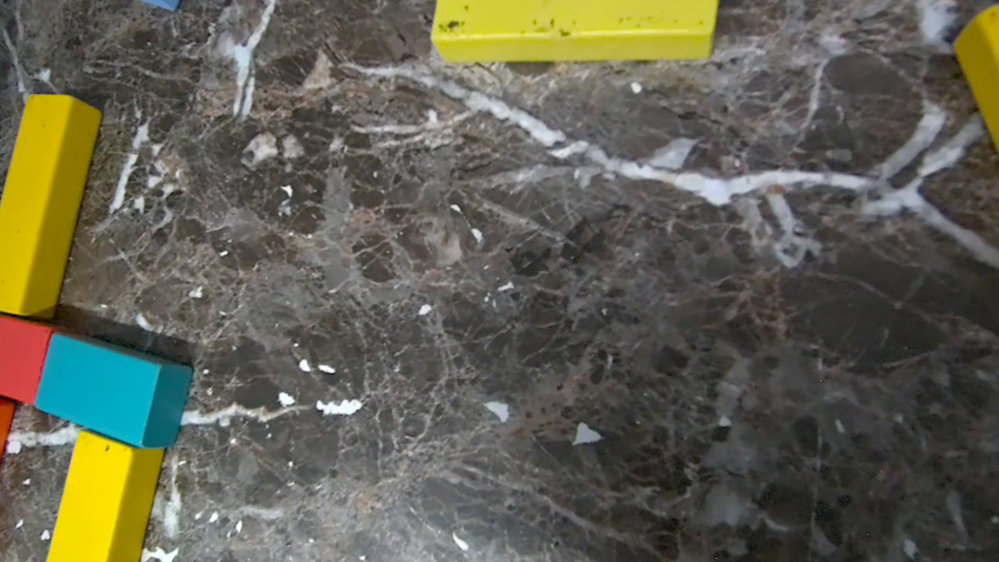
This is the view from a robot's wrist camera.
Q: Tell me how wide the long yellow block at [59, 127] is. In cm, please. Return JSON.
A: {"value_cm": 3.2}
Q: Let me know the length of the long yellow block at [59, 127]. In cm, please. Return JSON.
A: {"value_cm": 8.9}
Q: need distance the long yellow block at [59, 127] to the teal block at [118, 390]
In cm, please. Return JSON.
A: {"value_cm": 11.6}
